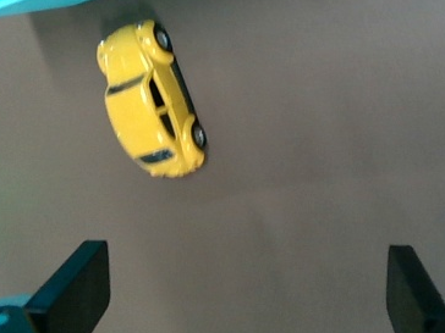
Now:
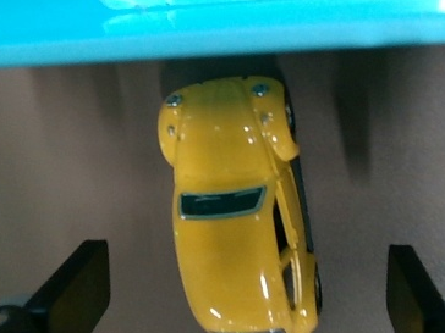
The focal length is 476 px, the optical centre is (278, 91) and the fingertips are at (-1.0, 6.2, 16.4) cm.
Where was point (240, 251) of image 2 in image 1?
[132, 106]
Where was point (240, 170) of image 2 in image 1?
[133, 68]
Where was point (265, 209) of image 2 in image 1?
[143, 84]
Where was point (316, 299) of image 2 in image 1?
[193, 138]
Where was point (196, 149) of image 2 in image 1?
[112, 63]
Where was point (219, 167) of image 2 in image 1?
[123, 69]
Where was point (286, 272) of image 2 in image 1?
[164, 117]
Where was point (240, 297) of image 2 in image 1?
[139, 131]
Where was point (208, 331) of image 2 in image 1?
[132, 156]
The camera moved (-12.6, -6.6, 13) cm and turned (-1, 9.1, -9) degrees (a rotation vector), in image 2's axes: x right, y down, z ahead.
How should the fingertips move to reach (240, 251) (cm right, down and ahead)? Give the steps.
In image 1: (132, 106)
Lens distortion: small
With the camera's turn undone = (132, 106) rotated by (1, -9.1, 9) degrees = (45, 68)
Disparity in x = 45 - 240 = -195 px
Pixels from centre = 45 - 278 = -233 px
Depth = (focal length * move right - pixels from centre * move ahead) / disparity = (476 * (-12.6) - (-233) * 13) / (-195) = (-5997.6 - (-3029)) / (-195) = -2968.6 / (-195) = 15.2 cm
Right of the camera = (x - centre x) * depth / focal length = (240 - 278) * 15.2 / 476 = -1.2 cm
Down from the camera = (y - centre y) * depth / focal length = (251 - 91) * 15.2 / 476 = 5.1 cm
From the fingertips = (right, down, depth) - fingertips = (-1.2, 5.1, 15.2) - (-1.0, 6.2, 16.4) = (-0.2, -1.1, -1.2) cm
If I closed now, would that point be between the fingertips? maybe
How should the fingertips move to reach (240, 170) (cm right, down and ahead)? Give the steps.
In image 1: (133, 68)
Lens distortion: small
With the camera's turn undone = (133, 68) rotated by (1, -9.1, 9) degrees = (52, 28)
Disparity in x = 52 - 240 = -188 px
Pixels from centre = 52 - 278 = -226 px
Depth = (focal length * move right - pixels from centre * move ahead) / disparity = (476 * (-12.6) - (-226) * 13) / (-188) = (-5997.6 - (-2938)) / (-188) = -3059.6 / (-188) = 16.3 cm
Right of the camera = (x - centre x) * depth / focal length = (240 - 278) * 16.3 / 476 = -1.3 cm
Down from the camera = (y - centre y) * depth / focal length = (170 - 91) * 16.3 / 476 = 2.7 cm
From the fingertips = (right, down, depth) - fingertips = (-1.3, 2.7, 16.3) - (-1.0, 6.2, 16.4) = (-0.3, -3.5, -0.1) cm
If I closed now, would that point be between the fingertips? no
